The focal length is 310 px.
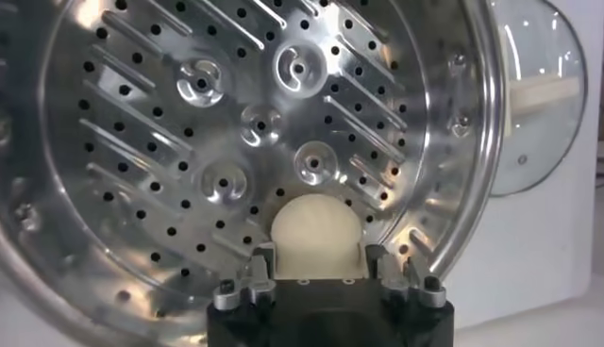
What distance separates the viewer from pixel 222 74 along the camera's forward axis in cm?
22.4

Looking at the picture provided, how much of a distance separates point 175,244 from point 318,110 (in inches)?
5.94

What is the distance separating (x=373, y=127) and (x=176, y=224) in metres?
0.173

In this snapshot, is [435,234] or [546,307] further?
[546,307]

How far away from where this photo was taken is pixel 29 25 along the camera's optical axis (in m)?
0.183

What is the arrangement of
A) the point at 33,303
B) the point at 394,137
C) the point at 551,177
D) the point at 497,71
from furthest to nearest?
1. the point at 551,177
2. the point at 394,137
3. the point at 497,71
4. the point at 33,303

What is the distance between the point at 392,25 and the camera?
0.241 m

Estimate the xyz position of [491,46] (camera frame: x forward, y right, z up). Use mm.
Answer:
(187, 113, 80)

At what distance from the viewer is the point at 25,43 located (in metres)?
0.184

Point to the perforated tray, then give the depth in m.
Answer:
(190,142), 0.227 m

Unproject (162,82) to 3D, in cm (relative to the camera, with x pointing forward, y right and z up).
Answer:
(21.6, -9.9, 6.8)

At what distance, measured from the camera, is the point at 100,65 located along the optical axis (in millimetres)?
205

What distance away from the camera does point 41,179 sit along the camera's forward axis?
19.5cm

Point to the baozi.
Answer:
(316,235)

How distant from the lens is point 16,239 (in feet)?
0.514

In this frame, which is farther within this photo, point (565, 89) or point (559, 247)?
point (559, 247)

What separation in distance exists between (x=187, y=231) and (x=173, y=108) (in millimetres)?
91

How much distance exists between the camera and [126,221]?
8.81 inches

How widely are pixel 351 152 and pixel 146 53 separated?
16.6 centimetres
